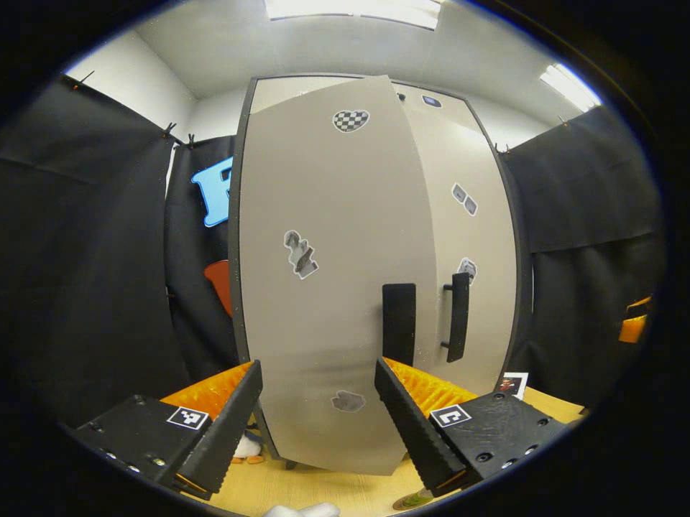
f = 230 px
Input: how far between the spot at pixel (x=200, y=268) and the spot at pixel (x=241, y=339)
(Unit: meters) No need to be exact. Reply in plain English.
Output: In the real scene, the spot at pixel (x=200, y=268) and the spot at pixel (x=241, y=339) are separated by 0.68 m, point to point.
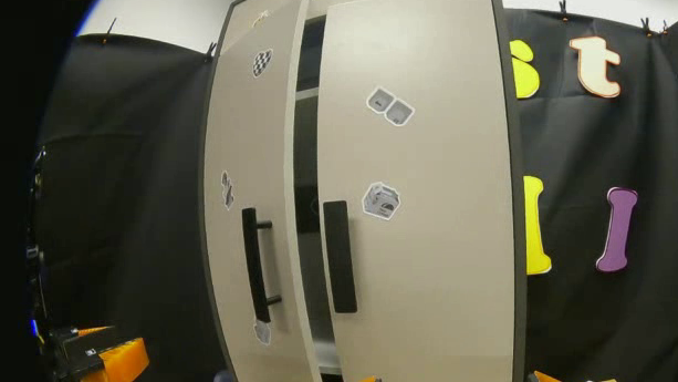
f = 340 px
Input: how far between the spot at pixel (x=436, y=63) and the spot at pixel (x=374, y=177)
(Unit: meters) No need to be exact. Reply in plain English.
Output: In the real scene, the spot at pixel (x=436, y=63) and the spot at pixel (x=374, y=177) are separated by 0.18 m, point to point.
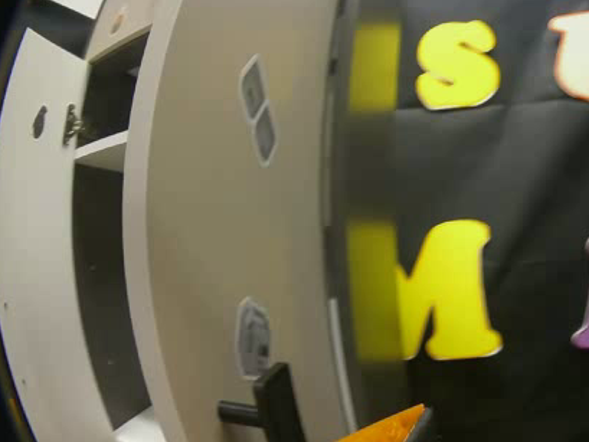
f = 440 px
Input: how far between the spot at pixel (x=509, y=287) and the spot at pixel (x=585, y=43)
(Unit: meters) No need to be exact. Reply in plain English.
Output: In the real scene, the spot at pixel (x=509, y=287) and the spot at pixel (x=585, y=43) are separated by 0.60 m, point to point.
